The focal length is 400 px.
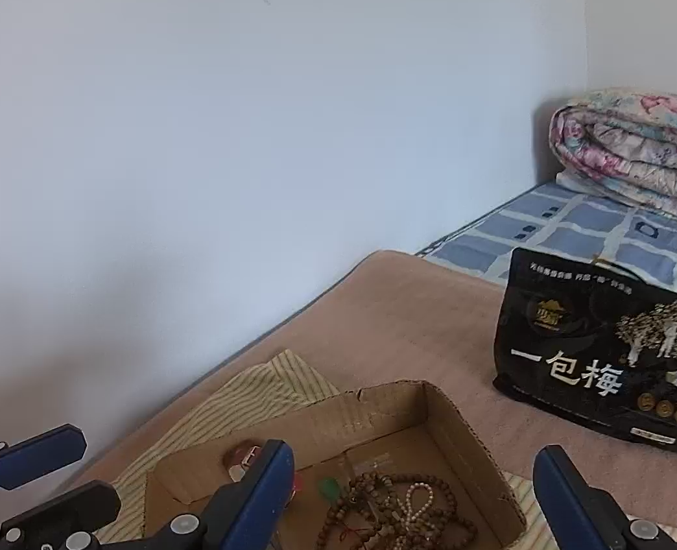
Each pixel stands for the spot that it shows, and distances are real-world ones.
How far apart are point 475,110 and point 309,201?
1.431 ft

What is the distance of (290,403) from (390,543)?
18.9cm

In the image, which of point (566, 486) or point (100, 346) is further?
point (100, 346)

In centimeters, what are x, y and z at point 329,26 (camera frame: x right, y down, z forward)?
(-2.7, -33.9, 46.9)

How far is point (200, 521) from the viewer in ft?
0.241

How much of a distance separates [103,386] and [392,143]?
0.532 meters

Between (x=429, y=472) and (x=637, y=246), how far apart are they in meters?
0.640

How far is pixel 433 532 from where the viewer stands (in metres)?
0.240

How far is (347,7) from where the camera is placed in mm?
474

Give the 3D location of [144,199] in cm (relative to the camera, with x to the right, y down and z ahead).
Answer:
(-21.0, -8.6, 38.9)

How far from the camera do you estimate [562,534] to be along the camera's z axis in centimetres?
7.0

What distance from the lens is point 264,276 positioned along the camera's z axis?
523 millimetres

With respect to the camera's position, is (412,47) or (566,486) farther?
(412,47)

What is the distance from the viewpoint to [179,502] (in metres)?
0.294

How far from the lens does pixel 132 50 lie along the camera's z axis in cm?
32.4

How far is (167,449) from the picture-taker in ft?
1.230

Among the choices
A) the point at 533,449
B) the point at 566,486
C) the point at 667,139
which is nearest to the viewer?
the point at 566,486

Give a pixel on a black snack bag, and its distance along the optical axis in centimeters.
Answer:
(614, 356), 28.2 centimeters
